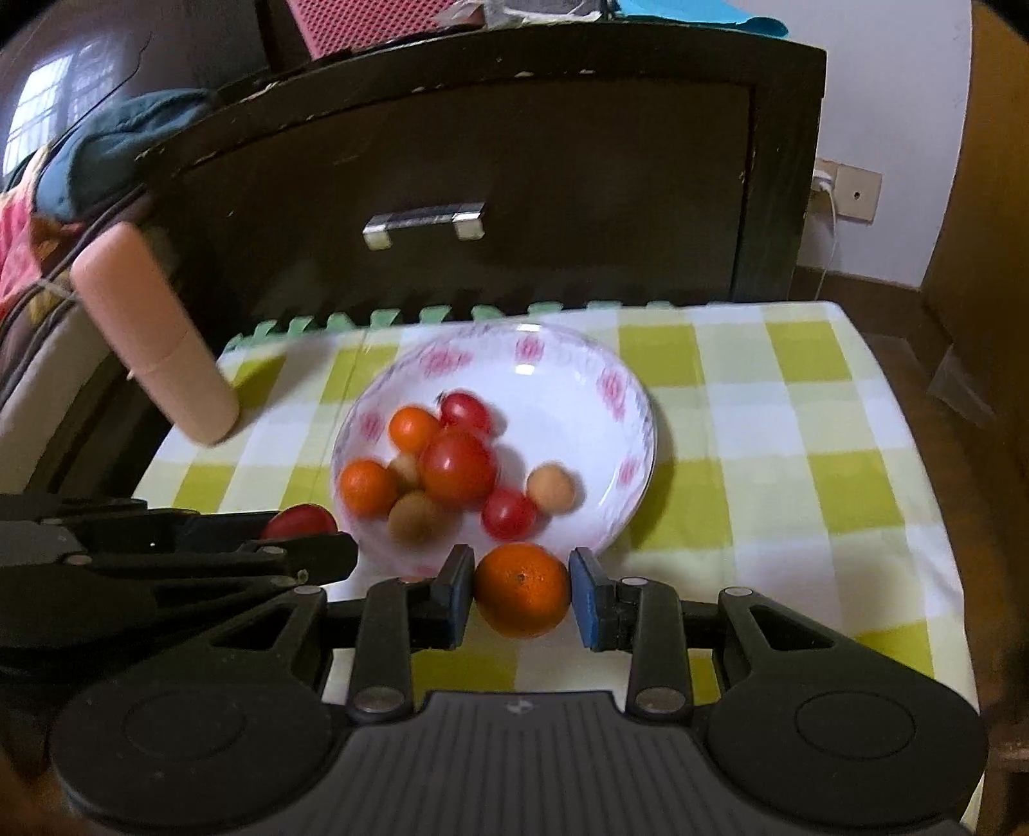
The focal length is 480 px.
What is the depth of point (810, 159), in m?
0.231
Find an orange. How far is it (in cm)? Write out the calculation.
Pixel: (523, 588)
Opposite edges: (522, 543), (522, 638)
Span in the image = 638 - 543 = 95 px
Real span ≈ 2.9 cm
Depth = focal length × real span / span in the image = 480 × 2.9 / 95 = 14.7 cm
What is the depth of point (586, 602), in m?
0.109
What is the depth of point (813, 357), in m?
0.292
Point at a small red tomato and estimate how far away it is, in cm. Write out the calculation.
Pixel: (509, 512)
Opposite edges: (484, 503), (532, 527)
Span in the image = √((532 - 484)² + (527 - 503)²) = 54 px
Real span ≈ 2.7 cm
Depth = focal length × real span / span in the image = 480 × 2.7 / 54 = 24.0 cm
